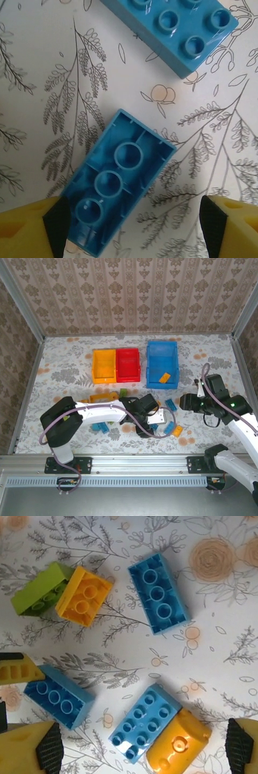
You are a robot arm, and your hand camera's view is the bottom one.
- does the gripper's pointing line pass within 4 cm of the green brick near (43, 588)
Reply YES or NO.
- NO
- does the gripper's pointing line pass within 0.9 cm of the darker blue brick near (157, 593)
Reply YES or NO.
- NO
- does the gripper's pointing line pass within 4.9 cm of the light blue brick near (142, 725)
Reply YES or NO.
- NO
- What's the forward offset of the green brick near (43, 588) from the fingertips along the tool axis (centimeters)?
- 19.6 cm
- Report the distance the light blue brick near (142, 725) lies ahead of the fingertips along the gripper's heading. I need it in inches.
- 4.8 in
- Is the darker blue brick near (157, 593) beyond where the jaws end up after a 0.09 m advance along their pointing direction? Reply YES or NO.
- YES
